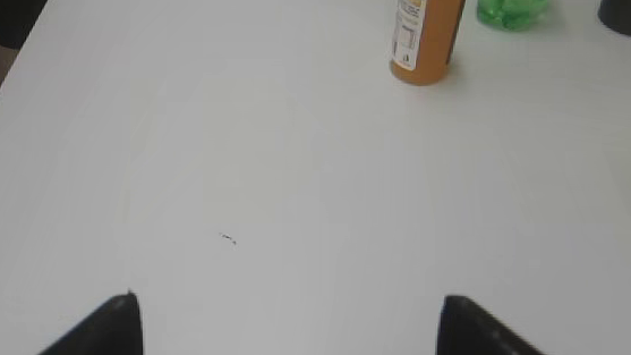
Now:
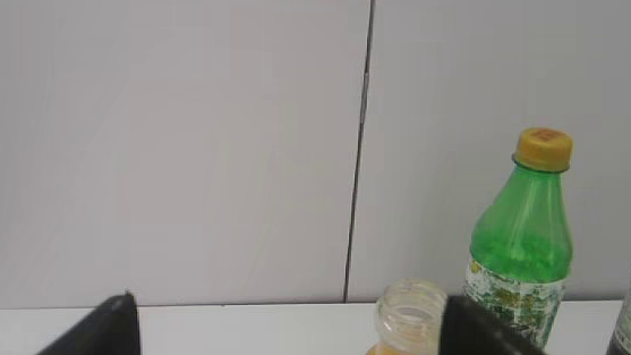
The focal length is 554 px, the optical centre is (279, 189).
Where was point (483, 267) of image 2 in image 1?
out of view
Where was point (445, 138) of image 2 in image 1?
out of view
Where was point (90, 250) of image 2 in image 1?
out of view
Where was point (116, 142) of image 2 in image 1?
out of view
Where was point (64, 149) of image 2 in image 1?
out of view
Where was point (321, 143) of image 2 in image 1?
out of view
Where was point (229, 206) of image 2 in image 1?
out of view
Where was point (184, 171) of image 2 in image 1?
out of view
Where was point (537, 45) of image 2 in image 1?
out of view
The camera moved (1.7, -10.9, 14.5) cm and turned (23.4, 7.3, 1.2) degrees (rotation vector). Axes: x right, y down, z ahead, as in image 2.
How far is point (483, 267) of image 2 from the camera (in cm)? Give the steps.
Same point in image 1: out of view, so can't triangulate
Depth: about 39.9 cm
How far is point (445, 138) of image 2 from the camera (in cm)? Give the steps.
Same point in image 1: out of view, so can't triangulate
Depth: about 52.3 cm
